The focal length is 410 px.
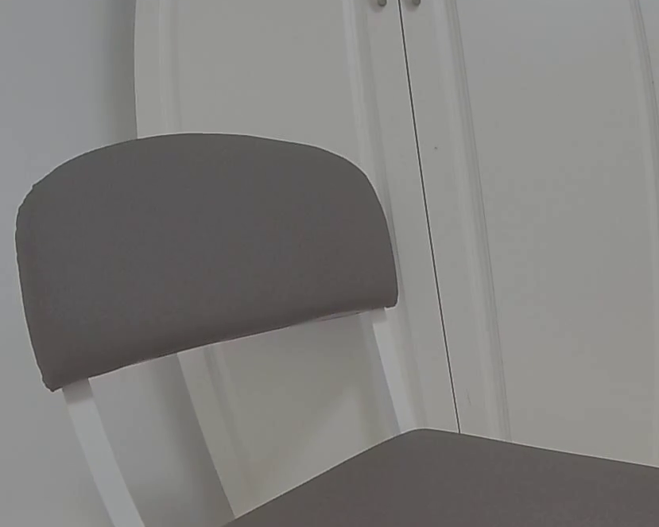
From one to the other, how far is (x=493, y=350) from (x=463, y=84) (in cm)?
37.0

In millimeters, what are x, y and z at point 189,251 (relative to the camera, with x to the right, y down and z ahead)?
(-128, -14, 400)

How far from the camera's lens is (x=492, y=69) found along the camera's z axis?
53.6cm

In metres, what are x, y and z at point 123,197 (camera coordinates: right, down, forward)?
(-0.184, -0.064, 0.384)

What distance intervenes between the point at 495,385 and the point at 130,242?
47.3 cm

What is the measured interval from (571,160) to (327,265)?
0.36 m

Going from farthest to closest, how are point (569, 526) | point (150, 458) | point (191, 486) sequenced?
point (191, 486)
point (150, 458)
point (569, 526)

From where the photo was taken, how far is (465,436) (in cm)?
40.7

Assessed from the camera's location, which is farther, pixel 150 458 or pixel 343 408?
pixel 150 458

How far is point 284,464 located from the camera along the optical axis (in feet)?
1.97

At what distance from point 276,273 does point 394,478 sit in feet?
0.77

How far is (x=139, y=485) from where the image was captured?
72.1 centimetres

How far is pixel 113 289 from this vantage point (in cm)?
35.7

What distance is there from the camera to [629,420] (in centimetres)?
48.2

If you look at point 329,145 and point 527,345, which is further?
point 329,145

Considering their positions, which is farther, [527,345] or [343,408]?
[343,408]

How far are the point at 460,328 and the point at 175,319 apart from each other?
0.36m

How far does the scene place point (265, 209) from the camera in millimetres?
451

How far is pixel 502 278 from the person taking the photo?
531 millimetres

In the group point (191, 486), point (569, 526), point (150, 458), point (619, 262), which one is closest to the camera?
point (569, 526)

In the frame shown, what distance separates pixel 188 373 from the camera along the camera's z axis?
2.069ft

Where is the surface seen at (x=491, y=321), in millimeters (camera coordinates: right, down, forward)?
(218, 73, 535)

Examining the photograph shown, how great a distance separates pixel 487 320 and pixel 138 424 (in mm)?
689
